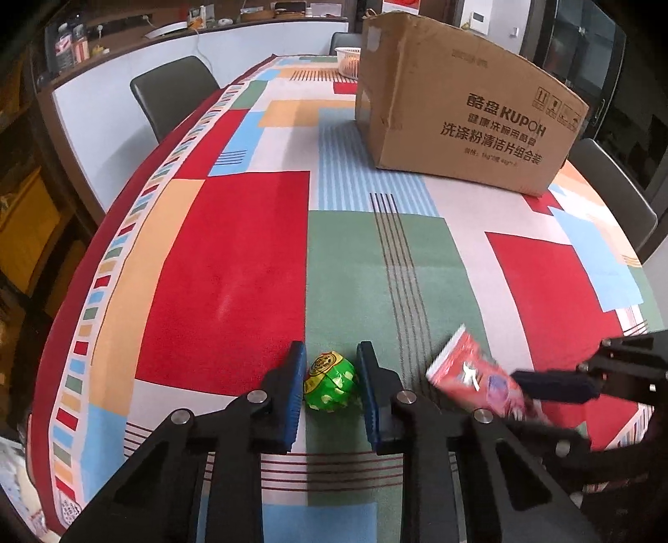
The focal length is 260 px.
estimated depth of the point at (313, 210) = 18.5 cm.
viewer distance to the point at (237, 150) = 23.4 cm.
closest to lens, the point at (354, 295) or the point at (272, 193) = The point at (354, 295).
